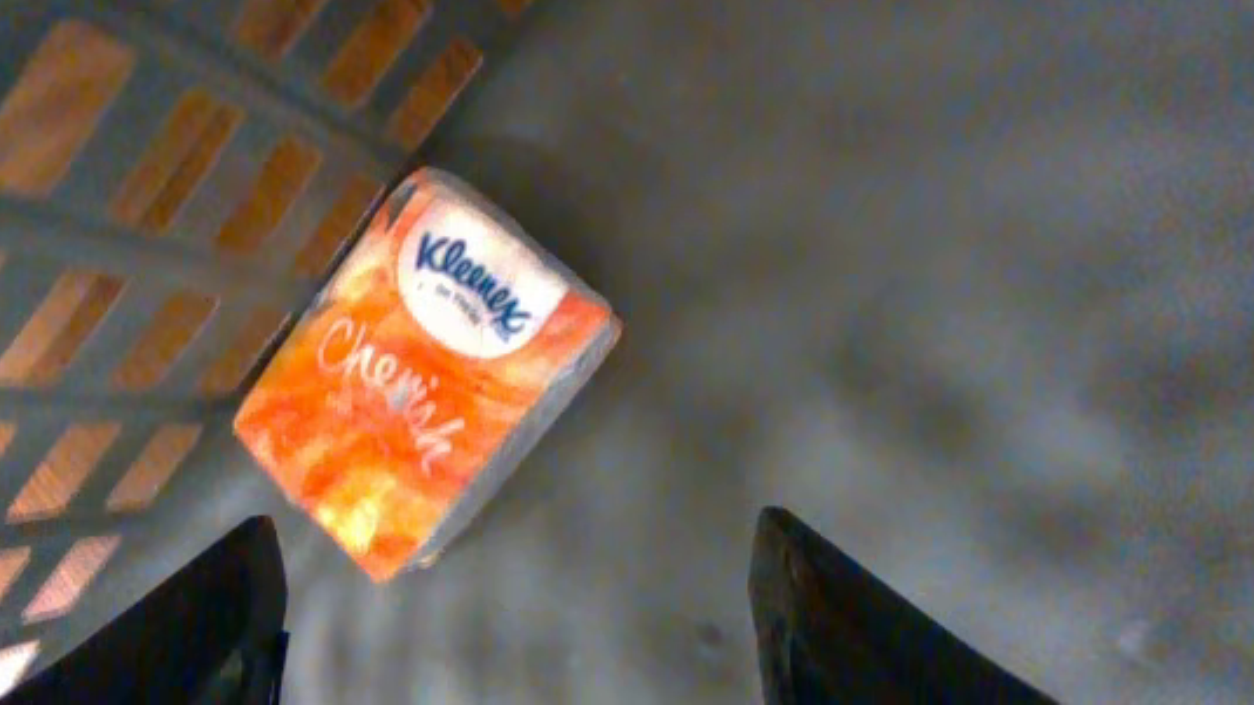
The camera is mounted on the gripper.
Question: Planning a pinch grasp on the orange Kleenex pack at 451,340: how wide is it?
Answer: 3.0 in

